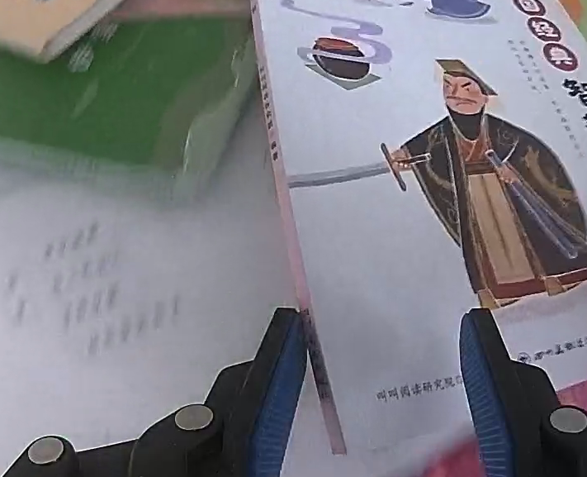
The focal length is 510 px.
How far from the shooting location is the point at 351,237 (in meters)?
0.140

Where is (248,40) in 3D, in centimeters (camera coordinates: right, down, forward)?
(-2.1, -8.0, 19.7)

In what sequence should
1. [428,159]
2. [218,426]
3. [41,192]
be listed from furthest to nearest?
[41,192], [428,159], [218,426]

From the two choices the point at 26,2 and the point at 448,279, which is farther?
the point at 26,2

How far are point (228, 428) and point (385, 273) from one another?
7.1 centimetres

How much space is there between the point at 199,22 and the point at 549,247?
0.549 feet

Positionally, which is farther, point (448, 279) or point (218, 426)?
point (448, 279)

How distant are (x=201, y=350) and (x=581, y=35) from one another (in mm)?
219

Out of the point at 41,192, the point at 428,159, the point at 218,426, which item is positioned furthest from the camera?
the point at 41,192

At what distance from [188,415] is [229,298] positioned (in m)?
0.077

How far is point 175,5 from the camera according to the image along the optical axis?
20.8 centimetres

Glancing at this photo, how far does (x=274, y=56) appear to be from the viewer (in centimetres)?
15.8

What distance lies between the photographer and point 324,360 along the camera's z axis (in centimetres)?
12.5

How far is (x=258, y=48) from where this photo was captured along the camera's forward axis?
0.161m

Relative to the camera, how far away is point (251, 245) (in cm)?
16.5

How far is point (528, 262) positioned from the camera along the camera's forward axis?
0.150 metres

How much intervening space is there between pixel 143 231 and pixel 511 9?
0.186 metres

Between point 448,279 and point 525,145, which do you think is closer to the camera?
point 448,279

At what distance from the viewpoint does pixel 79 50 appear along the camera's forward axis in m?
0.201

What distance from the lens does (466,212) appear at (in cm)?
15.3

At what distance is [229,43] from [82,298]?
115mm

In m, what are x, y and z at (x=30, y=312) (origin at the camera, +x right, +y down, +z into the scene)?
(-0.093, 0.027, 0.160)

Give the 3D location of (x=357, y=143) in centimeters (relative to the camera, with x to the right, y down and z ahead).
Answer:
(1.9, -2.9, 15.3)
